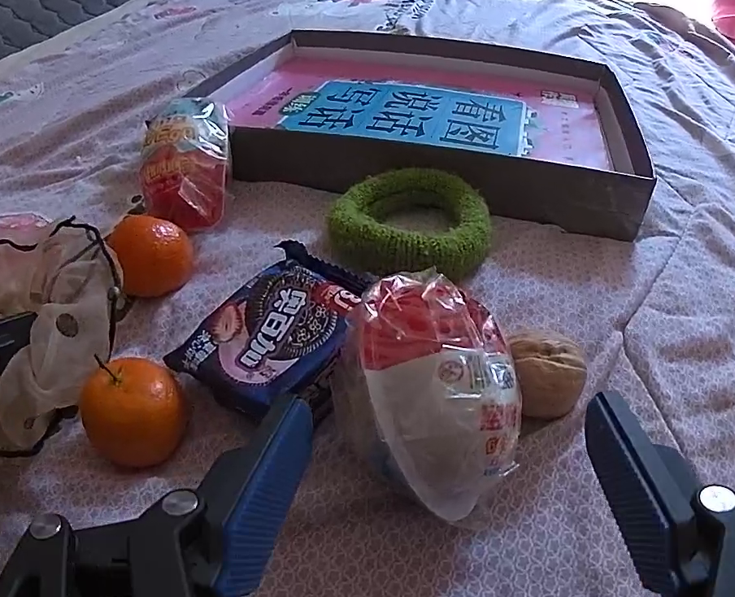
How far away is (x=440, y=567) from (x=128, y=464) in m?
0.106

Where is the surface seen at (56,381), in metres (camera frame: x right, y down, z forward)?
(-0.106, 0.028, 0.143)

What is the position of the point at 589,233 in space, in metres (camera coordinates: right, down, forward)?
(0.116, -0.034, 0.244)

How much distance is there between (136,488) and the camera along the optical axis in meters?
0.146

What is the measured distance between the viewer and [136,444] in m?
0.148

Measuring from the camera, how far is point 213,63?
42.3 cm

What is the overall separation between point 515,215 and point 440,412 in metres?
0.161

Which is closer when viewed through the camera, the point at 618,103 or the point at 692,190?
the point at 692,190

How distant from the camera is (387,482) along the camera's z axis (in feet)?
0.448

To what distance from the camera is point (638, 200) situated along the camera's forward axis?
0.733 ft

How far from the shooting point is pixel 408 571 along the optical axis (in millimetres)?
128

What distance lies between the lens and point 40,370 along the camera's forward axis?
0.141 meters

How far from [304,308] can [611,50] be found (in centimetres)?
53.6

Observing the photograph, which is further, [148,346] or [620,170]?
[620,170]

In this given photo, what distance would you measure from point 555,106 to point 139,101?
0.353 meters

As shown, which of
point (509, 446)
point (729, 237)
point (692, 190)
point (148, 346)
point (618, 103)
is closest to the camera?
point (509, 446)

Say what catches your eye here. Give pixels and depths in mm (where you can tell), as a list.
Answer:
- brown walnut (546, 372): 150 mm
- dark blue biscuit packet (270, 344): 165 mm
- sheer cream drawstring pouch (50, 329): 148 mm
- shallow dark cardboard box (538, 187): 235 mm
- fuzzy green ring (410, 224)
- clear-wrapped red-and-white bowl-shaped snack pack (438, 386)

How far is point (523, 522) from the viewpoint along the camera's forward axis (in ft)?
0.448
